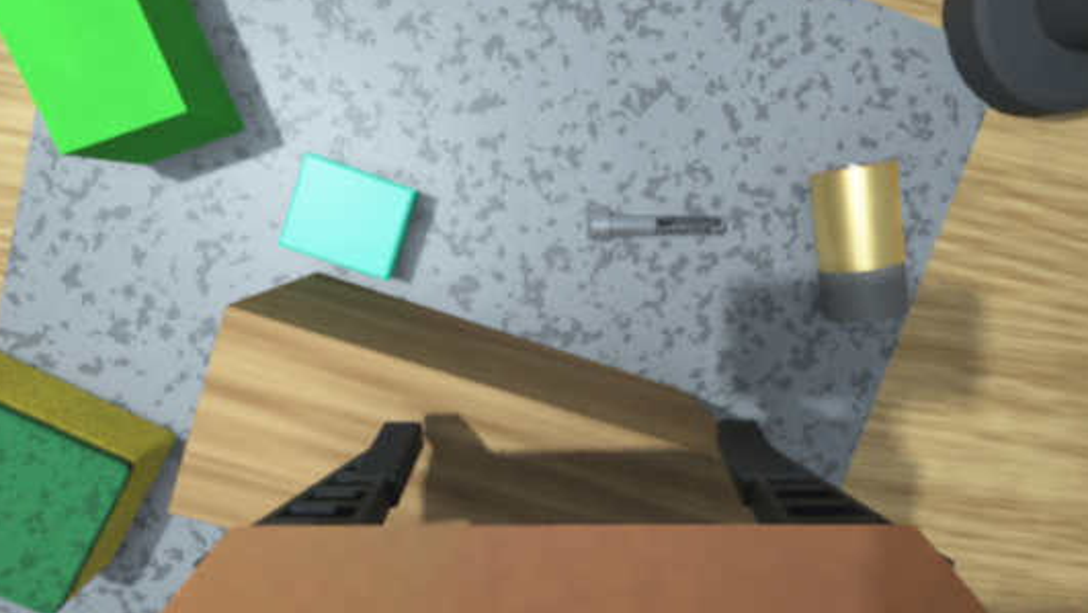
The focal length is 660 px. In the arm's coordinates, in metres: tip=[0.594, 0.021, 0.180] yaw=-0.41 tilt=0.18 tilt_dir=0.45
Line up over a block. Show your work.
Block: pixel (474, 404)
Going straight down, the gripper lands at: (534, 338)
Error right in the picture ~ -0.024 m
Error up in the picture ~ 0.002 m
Picture right, in the arm's axes = (cos(yaw), sin(yaw)) = (cos(-0.41), sin(-0.41)) = (0.917, -0.399)
Picture up, in the arm's axes = (-sin(yaw), cos(yaw)) = (0.399, 0.917)
Move = error right * picture right + error up * picture up = -0.024 * (0.917, -0.399) + 0.002 * (0.399, 0.917) = (-0.021, 0.011) m
Target = tip + move = (0.594, 0.021) + (-0.021, 0.011) = (0.573, 0.032) m
Length of the move = sqrt((-0.021)**2 + 0.011**2) = 0.024 m
Already lined up (within 0.02 m)? 0.024 >= 0.02, so no
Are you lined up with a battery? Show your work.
Battery: pixel (859, 242)
Going straight down, the gripper lands at: (534, 338)
Error right in the picture ~ 0.125 m
Error up in the picture ~ 0.040 m
Picture right, in the arm's axes = (cos(yaw), sin(yaw)) = (cos(-0.41), sin(-0.41)) = (0.917, -0.399)
Picture up, in the arm's axes = (-sin(yaw), cos(yaw)) = (0.399, 0.917)
Move = error right * picture right + error up * picture up = 0.125 * (0.917, -0.399) + 0.040 * (0.399, 0.917) = (0.131, -0.013) m
Target = tip + move = (0.594, 0.021) + (0.131, -0.013) = (0.725, 0.008) m
Length of the move = sqrt(0.131**2 + (-0.013)**2) = 0.132 m
Lined up (within 0.02 m)? 0.132 >= 0.02, so no
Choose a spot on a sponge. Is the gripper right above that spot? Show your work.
Sponge: pixel (15, 470)
Going straight down, the gripper lands at: (534, 338)
Error right in the picture ~ -0.185 m
Error up in the picture ~ -0.034 m
Picture right, in the arm's axes = (cos(yaw), sin(yaw)) = (cos(-0.41), sin(-0.41)) = (0.917, -0.399)
Picture up, in the arm's axes = (-sin(yaw), cos(yaw)) = (0.399, 0.917)
Move = error right * picture right + error up * picture up = -0.185 * (0.917, -0.399) + (-0.034) * (0.399, 0.917) = (-0.183, 0.043) m
Target = tip + move = (0.594, 0.021) + (-0.183, 0.043) = (0.411, 0.064) m
Length of the move = sqrt((-0.183)**2 + 0.043**2) = 0.188 m
Lined up (within 0.02 m)? 0.188 >= 0.02, so no
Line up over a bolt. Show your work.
Bolt: pixel (648, 224)
Going straight down, the gripper lands at: (534, 338)
Error right in the picture ~ 0.046 m
Error up in the picture ~ 0.048 m
Picture right, in the arm's axes = (cos(yaw), sin(yaw)) = (cos(-0.41), sin(-0.41)) = (0.917, -0.399)
Picture up, in the arm's axes = (-sin(yaw), cos(yaw)) = (0.399, 0.917)
Move = error right * picture right + error up * picture up = 0.046 * (0.917, -0.399) + 0.048 * (0.399, 0.917) = (0.061, 0.026) m
Target = tip + move = (0.594, 0.021) + (0.061, 0.026) = (0.655, 0.047) m
Length of the move = sqrt(0.061**2 + 0.026**2) = 0.066 m
Already lined up (within 0.02 m)? 0.066 >= 0.02, so no
